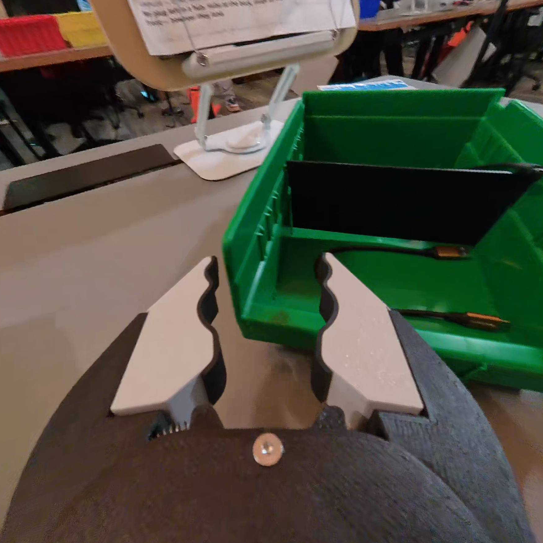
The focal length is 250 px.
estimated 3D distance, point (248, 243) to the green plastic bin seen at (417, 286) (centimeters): 16.8
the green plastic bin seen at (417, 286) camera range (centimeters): 22.5
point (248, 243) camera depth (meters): 0.152
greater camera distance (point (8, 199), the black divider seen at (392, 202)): point (8, 199)
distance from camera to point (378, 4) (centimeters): 201.3
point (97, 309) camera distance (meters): 0.232
